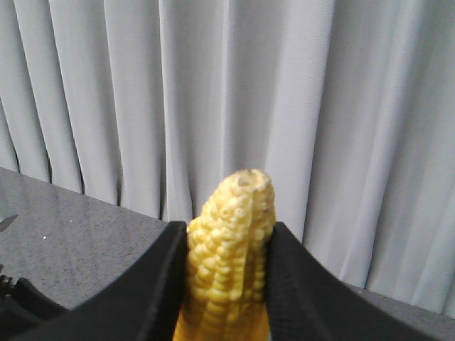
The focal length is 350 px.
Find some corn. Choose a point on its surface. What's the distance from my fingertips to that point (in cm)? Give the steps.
Where the fingertips would meet: at (227, 247), depth ≈ 12.0 cm
Corn: at (223, 307), depth ≈ 8.9 cm
Forward = object depth − fingertip depth = 8.9 − 12.0 = -3.1 cm
Right of the fingertips ≈ -0.1 cm
Down from the fingertips ≈ 0.7 cm
Straight-line distance = √(forward² + right² + down²) = √((-3.1)² + (-0.1)² + 0.7²) = 3.2 cm
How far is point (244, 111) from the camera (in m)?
0.660
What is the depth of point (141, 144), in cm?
80.2
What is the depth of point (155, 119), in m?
0.774
